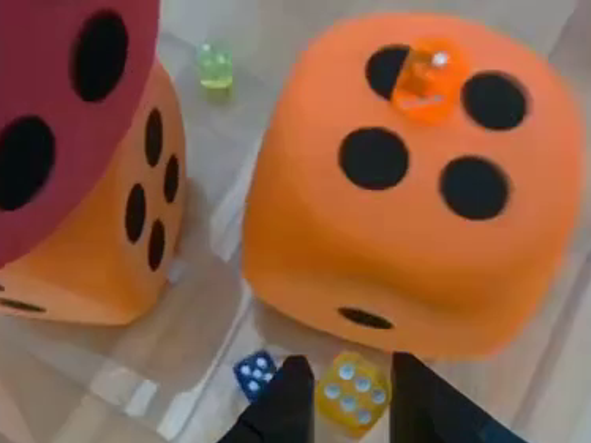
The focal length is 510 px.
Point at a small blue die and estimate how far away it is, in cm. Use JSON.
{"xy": [256, 366], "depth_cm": 21.6}
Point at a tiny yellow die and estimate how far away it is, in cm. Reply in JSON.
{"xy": [354, 388], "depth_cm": 11.4}
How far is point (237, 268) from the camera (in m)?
0.242
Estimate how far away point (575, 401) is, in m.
0.231
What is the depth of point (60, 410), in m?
0.216
